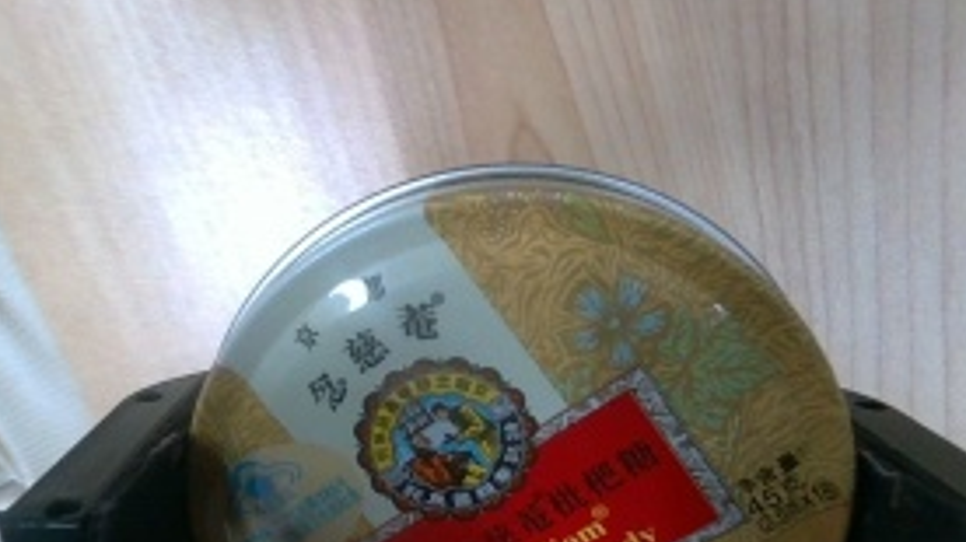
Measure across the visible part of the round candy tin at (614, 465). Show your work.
True span ≈ 6.7 cm
Opposite edges: (197, 465), (852, 465)
Span in the image = 852 - 197 = 655 px
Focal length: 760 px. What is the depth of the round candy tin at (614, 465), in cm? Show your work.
Depth = focal length × true span / span in the image = 760 × 6.7 / 655 = 7.8 cm
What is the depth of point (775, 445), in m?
0.075
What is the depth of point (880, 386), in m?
0.183
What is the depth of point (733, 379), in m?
0.072
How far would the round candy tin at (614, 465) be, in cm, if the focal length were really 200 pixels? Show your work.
Depth = focal length × true span / span in the image = 200 × 6.7 / 655 = 2.0 cm
